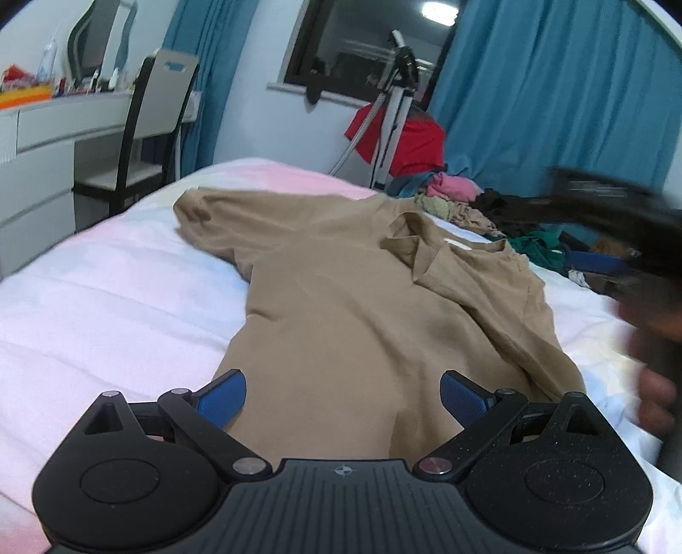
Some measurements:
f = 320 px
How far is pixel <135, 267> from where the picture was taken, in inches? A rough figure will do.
9 in

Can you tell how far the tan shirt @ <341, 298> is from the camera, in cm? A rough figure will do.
26 cm

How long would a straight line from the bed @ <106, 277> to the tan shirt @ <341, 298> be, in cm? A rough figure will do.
20 cm

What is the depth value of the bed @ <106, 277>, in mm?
206 mm

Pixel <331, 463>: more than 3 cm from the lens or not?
yes

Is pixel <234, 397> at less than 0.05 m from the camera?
no

